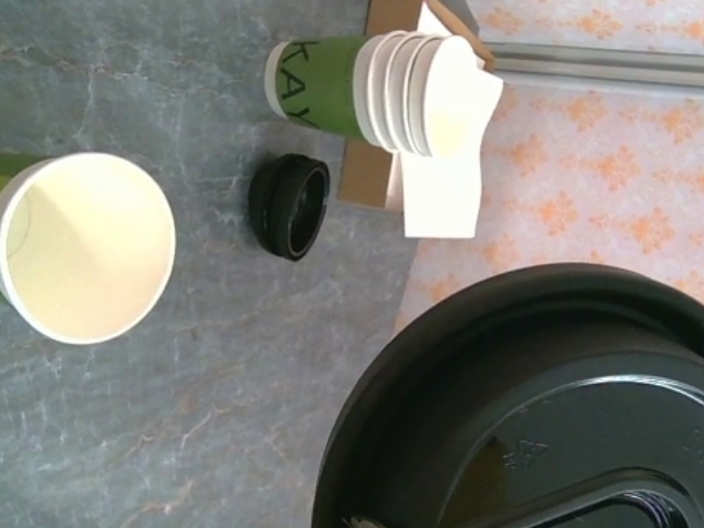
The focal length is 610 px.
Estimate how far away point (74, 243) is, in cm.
32.7
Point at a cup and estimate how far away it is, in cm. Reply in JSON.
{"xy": [72, 247], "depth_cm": 32.7}
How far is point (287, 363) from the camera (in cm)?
62.3
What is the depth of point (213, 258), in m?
0.493
